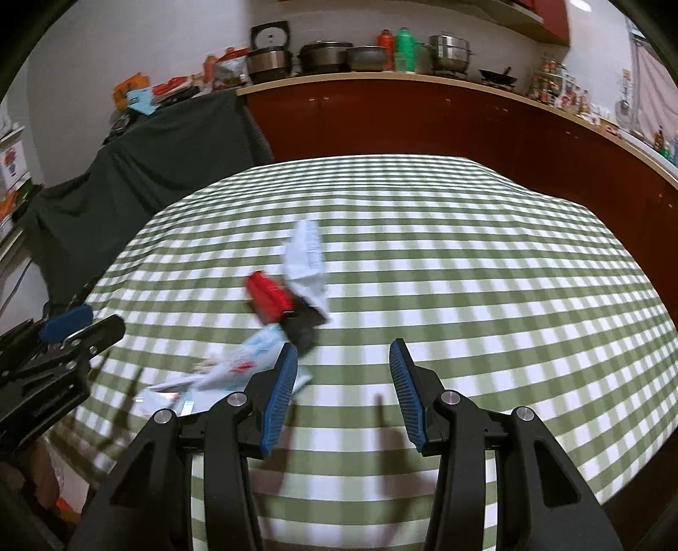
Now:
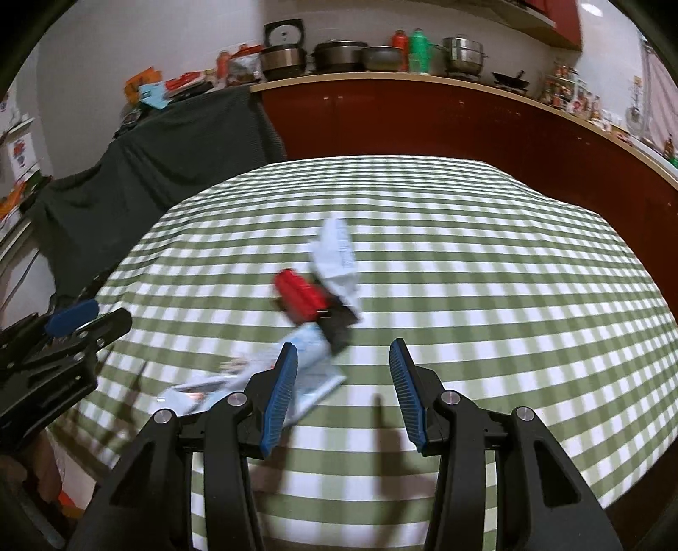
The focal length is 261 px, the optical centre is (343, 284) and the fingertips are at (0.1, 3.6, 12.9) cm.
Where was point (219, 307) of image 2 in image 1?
[195, 310]
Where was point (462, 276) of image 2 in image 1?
[436, 274]
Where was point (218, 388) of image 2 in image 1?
[189, 388]
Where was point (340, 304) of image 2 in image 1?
[305, 305]
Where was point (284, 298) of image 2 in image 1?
[255, 300]
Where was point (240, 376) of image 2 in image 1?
[207, 376]
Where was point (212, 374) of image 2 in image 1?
[187, 375]
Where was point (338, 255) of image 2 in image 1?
[306, 256]
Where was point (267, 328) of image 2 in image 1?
[238, 330]
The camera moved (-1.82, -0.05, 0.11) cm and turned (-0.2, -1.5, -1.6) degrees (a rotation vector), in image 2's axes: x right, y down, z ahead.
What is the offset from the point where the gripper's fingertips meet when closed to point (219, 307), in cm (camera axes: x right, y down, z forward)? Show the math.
Match in image 1: (195, 310)
Lens distortion: too large to triangulate
Depth by eye ≈ 19.9 cm
Right of the camera ≈ -10.3 cm
Down from the camera ≈ 1.9 cm
Offset = (right, down, depth) − fingertips = (-10.3, 1.9, 19.9) − (0.1, 3.6, 12.9) = (-10.4, -1.7, 7.0) cm
Is that point where the fingertips would close? no
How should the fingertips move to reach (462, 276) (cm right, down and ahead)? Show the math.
Match in image 1: (436, 274)
Lens distortion: too large to triangulate
Depth by eye ≈ 20.6 cm
Right of the camera ≈ 10.2 cm
Down from the camera ≈ -0.7 cm
Offset = (right, down, depth) − fingertips = (10.2, -0.7, 20.6) − (0.1, 3.6, 12.9) = (10.1, -4.3, 7.7) cm
Is that point where the fingertips would close? no
